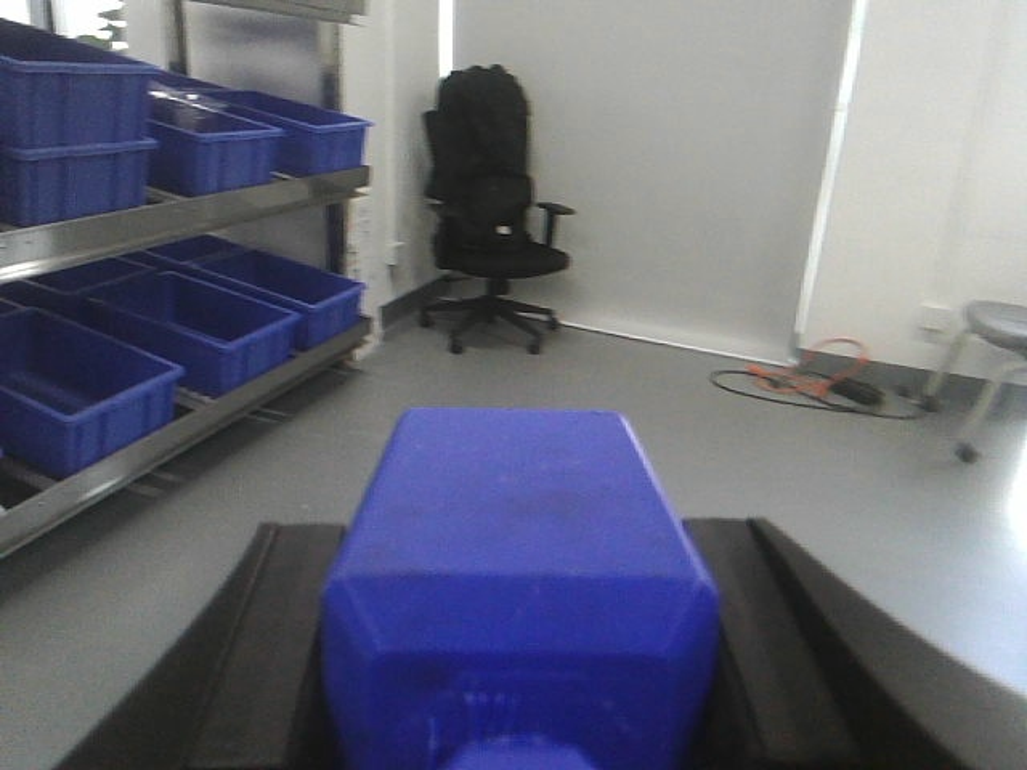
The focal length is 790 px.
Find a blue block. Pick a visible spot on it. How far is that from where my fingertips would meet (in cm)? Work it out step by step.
Where the fingertips would meet: at (512, 556), depth ≈ 12.0 cm
Blue block: at (519, 592), depth ≈ 8.0 cm
Forward = object depth - fingertip depth = 8.0 - 12.0 = -4.0 cm
Right of the fingertips ≈ 0.1 cm
Down from the fingertips ≈ -0.7 cm
Straight-line distance = √(forward² + right² + down²) = √((-4.0)² + 0.1² + (-0.7)²) = 4.1 cm
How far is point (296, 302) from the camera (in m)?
2.469
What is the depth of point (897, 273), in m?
3.246
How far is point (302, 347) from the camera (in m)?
2.446
